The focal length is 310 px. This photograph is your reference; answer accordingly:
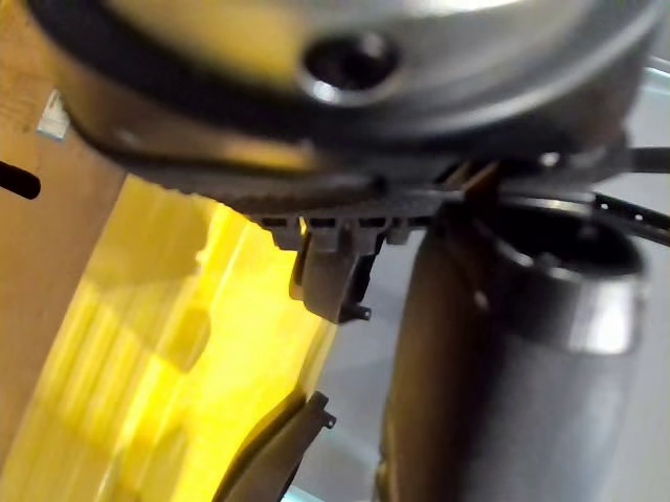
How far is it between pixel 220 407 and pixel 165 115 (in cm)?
18.1

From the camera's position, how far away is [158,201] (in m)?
0.135

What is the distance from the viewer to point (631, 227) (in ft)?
1.762

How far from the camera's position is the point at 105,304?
13.5 cm

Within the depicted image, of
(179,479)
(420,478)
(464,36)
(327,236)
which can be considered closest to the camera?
(464,36)

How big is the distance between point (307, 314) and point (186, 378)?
14.4cm

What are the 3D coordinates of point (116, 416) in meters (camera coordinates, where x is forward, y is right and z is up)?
(0.132, -0.098, -0.062)

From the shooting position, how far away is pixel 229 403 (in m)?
0.197

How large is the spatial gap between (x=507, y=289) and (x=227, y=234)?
124mm

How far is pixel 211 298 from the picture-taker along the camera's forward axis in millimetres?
144

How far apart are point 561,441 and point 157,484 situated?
0.593 feet

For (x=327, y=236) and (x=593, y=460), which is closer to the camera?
(x=593, y=460)

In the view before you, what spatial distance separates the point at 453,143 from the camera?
0.050 m

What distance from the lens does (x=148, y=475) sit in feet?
0.477

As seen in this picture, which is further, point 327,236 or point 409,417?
point 327,236

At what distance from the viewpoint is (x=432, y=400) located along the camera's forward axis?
6.0 cm

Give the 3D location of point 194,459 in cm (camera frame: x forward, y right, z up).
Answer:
(17.5, -8.6, -10.5)

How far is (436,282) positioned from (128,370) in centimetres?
13.8

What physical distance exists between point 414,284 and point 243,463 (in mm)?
262

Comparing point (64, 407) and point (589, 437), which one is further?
point (64, 407)

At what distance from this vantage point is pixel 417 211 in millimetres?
81

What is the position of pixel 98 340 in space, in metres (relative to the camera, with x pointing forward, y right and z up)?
(0.134, -0.107, -0.030)

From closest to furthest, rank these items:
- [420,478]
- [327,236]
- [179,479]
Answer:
[420,478]
[327,236]
[179,479]
